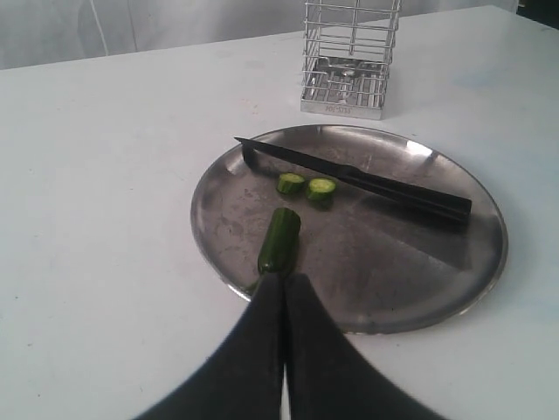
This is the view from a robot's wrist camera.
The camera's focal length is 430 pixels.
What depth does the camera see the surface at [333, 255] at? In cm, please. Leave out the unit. 32.8
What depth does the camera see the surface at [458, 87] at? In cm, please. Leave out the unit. 61.2
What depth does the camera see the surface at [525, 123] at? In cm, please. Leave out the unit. 52.5
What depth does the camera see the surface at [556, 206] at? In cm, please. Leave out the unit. 39.5
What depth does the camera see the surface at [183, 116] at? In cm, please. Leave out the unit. 51.7
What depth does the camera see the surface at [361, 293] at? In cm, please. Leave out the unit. 30.0
